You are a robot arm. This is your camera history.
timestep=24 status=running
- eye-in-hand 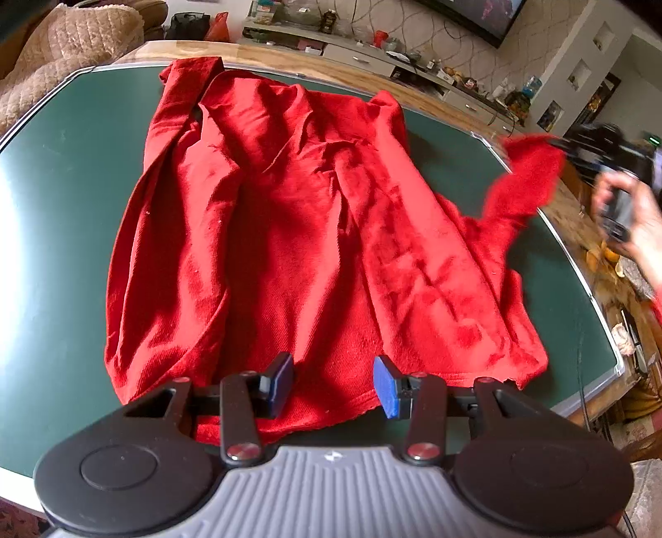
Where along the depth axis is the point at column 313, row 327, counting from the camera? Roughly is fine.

7 in

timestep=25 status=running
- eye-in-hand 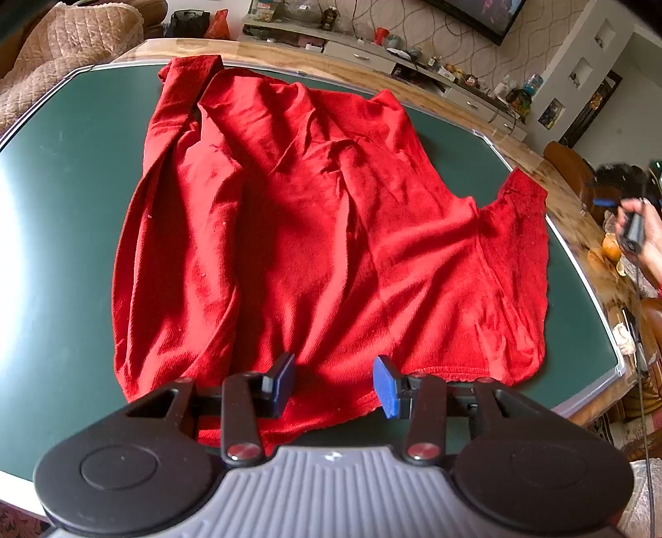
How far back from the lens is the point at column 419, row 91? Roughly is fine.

26 in

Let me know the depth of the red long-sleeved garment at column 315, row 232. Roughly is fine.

9 in

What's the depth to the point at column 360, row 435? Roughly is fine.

7 in

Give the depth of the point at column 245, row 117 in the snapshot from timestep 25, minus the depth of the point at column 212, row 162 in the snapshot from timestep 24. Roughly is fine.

3 in

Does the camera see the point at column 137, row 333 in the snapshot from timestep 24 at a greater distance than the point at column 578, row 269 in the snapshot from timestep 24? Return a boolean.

false

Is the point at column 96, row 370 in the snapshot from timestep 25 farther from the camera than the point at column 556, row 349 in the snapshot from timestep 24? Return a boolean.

false

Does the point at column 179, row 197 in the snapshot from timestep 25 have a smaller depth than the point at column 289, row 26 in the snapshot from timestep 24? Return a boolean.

true

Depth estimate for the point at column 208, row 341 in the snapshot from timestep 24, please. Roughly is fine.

6 in

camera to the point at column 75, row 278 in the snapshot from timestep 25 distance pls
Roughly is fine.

5 in

